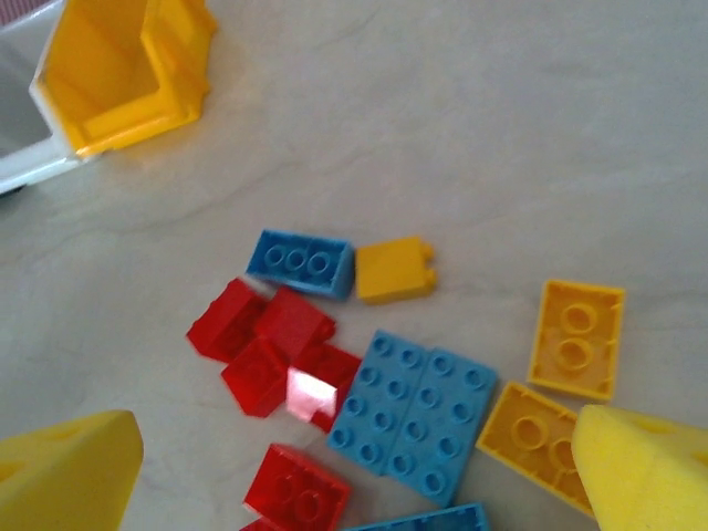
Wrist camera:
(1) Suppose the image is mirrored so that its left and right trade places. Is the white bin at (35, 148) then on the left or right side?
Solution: Right
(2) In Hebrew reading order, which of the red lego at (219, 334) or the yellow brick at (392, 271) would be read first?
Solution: The yellow brick
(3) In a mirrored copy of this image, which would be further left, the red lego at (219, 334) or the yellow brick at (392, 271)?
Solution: The yellow brick
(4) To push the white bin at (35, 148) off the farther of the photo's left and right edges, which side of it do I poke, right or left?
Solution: Left
